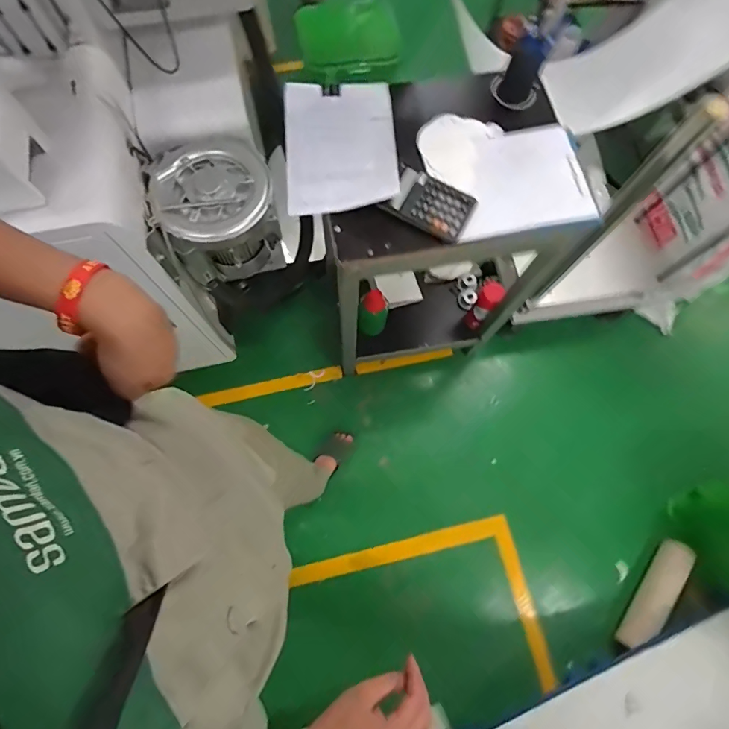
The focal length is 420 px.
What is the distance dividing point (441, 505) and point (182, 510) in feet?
4.161

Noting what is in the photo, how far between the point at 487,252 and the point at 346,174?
31.4 centimetres

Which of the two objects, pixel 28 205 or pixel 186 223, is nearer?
pixel 28 205

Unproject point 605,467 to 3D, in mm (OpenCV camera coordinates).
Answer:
(820, 351, 1415)

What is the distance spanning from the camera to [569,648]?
1.238m

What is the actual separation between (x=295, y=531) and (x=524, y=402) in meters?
0.896

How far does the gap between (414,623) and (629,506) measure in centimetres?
80.4

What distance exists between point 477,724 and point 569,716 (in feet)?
0.860

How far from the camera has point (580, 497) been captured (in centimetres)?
140.3

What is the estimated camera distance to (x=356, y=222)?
2.509 ft

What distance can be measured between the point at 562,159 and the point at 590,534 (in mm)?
1161

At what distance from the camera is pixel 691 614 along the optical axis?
3.885 ft

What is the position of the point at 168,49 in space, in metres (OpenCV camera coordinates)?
(-0.376, -0.603, 0.797)

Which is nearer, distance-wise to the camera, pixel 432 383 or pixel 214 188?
pixel 214 188

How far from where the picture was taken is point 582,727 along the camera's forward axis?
1110mm

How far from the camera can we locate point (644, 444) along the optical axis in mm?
1427

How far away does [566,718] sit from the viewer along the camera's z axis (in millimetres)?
1131

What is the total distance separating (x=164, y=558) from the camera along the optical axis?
22.0 cm

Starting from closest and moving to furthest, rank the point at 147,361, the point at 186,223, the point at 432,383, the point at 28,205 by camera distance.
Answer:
the point at 147,361
the point at 28,205
the point at 186,223
the point at 432,383

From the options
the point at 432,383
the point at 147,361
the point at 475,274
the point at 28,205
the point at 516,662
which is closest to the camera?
the point at 147,361

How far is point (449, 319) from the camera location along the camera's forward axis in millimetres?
1409

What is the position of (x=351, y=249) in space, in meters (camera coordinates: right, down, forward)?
(-0.024, -0.209, 0.754)

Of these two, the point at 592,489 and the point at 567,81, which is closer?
the point at 592,489
